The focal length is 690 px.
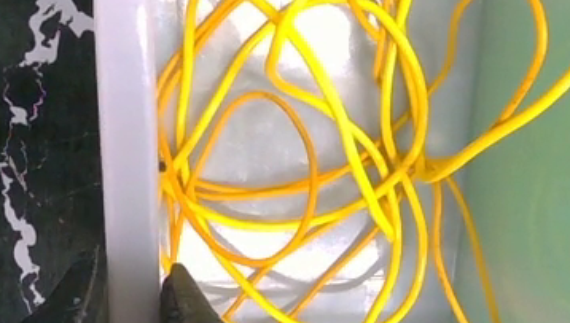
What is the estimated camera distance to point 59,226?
0.203 meters

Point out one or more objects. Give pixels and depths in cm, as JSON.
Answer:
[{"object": "white plastic box", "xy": [120, 40], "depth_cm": 11.8}]

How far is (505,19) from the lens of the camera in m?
0.199

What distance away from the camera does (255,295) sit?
20.9 centimetres

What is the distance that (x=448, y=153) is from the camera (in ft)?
0.723

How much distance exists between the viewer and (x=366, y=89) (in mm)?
210

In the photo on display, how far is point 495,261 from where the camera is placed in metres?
0.207

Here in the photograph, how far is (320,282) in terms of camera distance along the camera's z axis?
22.1 cm

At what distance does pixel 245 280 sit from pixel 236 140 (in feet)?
0.139

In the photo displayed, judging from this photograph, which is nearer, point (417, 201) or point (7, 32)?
point (7, 32)

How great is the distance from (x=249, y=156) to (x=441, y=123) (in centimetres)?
5.8

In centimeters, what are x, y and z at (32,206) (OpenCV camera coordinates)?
(-7.6, 1.3, 20.0)

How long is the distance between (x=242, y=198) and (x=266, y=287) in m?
0.032

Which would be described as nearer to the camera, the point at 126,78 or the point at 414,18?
the point at 126,78

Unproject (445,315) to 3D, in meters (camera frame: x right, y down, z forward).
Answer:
(0.050, 0.050, 0.233)

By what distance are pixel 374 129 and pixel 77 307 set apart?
128 millimetres

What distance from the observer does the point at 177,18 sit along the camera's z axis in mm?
192

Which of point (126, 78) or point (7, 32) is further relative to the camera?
point (7, 32)
